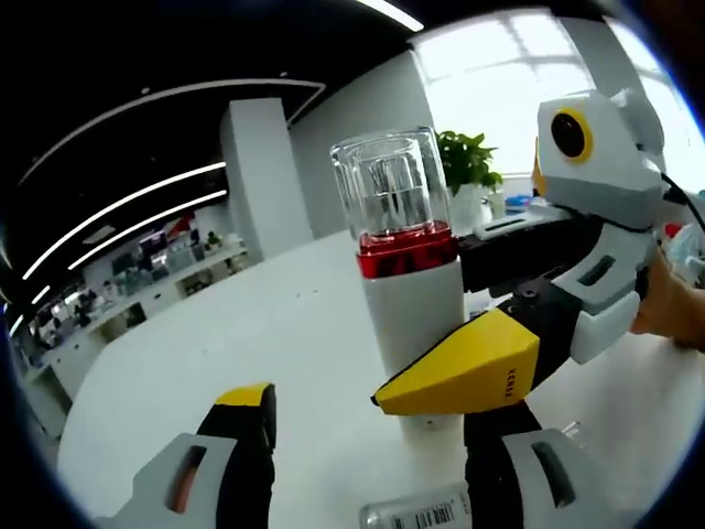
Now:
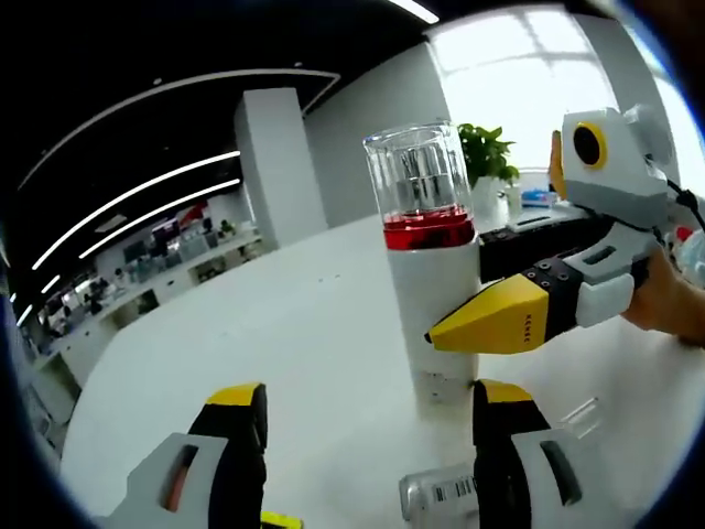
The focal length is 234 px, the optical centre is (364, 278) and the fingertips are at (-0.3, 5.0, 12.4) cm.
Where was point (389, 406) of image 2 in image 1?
[367, 423]
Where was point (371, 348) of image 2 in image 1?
[349, 366]
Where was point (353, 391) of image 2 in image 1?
[330, 410]
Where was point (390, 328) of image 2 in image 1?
[367, 345]
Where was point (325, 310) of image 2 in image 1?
[304, 325]
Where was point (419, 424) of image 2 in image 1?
[404, 447]
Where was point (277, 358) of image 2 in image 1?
[260, 372]
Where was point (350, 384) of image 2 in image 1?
[328, 402]
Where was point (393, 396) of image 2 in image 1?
[372, 416]
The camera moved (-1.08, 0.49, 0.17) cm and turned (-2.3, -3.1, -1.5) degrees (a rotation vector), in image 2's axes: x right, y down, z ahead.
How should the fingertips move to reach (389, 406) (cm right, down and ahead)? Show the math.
In image 1: (367, 423)
Lens distortion: too large to triangulate
Depth ≈ 15.2 cm
Right of the camera ≈ 1.9 cm
Down from the camera ≈ 9.3 cm
From the fingertips = (right, down, depth) - fingertips = (1.9, 9.3, 15.2) - (-0.3, 5.0, 12.4) = (2.2, 4.3, 2.8) cm
Would the fingertips close on that exact spot? no
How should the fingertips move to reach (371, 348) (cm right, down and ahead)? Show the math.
In image 1: (349, 366)
Lens distortion: too large to triangulate
Depth ≈ 22.0 cm
Right of the camera ≈ 0.8 cm
Down from the camera ≈ 6.8 cm
From the fingertips = (right, down, depth) - fingertips = (0.8, 6.8, 22.0) - (-0.3, 5.0, 12.4) = (1.1, 1.8, 9.6) cm
Would the fingertips close on that exact spot? no
